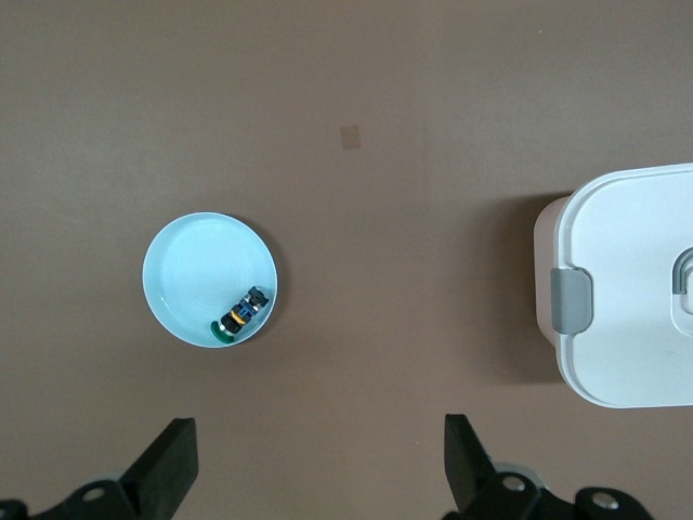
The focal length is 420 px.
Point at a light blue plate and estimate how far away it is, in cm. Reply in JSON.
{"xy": [206, 259], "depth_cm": 57.1}
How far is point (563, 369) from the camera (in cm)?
42.3
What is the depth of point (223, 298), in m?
0.58
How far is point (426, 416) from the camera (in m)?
0.59
